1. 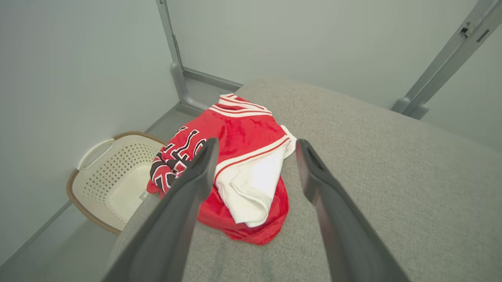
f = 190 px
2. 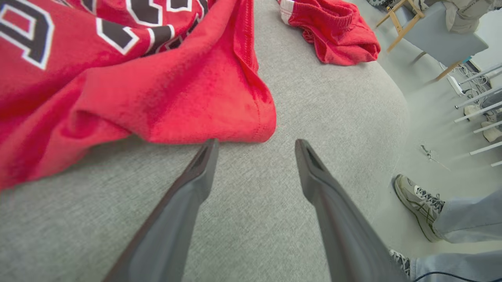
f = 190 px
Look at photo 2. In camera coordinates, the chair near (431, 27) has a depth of 1.465m.
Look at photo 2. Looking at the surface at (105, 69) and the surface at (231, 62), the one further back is the surface at (231, 62).
